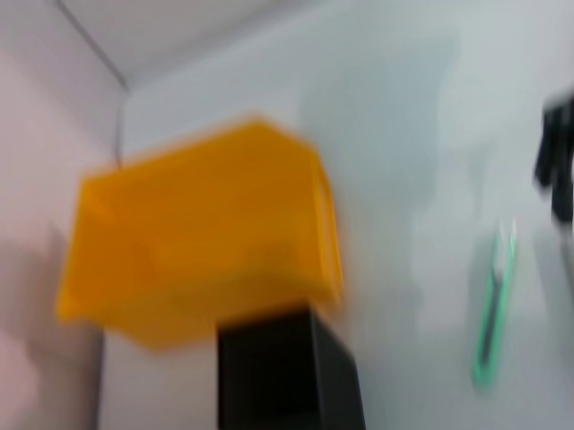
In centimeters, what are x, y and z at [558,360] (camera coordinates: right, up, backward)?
(21.0, -10.9, -41.9)

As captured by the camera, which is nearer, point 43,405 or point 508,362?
point 508,362

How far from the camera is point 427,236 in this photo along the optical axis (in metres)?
0.528

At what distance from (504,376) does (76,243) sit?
420 millimetres

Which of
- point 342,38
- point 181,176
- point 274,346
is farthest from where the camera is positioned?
point 342,38

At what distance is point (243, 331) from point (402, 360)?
0.142 meters

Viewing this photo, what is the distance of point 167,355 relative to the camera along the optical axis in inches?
22.49

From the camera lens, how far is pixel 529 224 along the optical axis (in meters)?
0.494

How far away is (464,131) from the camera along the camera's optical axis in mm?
585

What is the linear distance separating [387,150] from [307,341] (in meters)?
0.284

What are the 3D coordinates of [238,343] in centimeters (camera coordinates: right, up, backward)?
(-3.3, -9.9, -42.7)

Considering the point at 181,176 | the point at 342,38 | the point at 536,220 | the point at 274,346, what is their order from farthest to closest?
1. the point at 342,38
2. the point at 181,176
3. the point at 536,220
4. the point at 274,346

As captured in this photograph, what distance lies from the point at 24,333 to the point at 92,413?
0.392 feet

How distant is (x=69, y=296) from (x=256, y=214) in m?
0.217

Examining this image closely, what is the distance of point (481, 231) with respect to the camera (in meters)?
0.509

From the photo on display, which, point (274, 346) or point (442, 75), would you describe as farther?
point (442, 75)

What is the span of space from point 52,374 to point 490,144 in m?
0.511

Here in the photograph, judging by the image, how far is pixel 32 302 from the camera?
1.931 feet

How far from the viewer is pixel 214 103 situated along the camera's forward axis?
2.586ft

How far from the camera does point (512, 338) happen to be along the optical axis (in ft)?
1.448

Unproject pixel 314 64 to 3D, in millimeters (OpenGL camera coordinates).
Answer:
(46, 211, -751)

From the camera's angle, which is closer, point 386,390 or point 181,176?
point 386,390

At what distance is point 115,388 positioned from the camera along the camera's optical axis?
0.573 meters
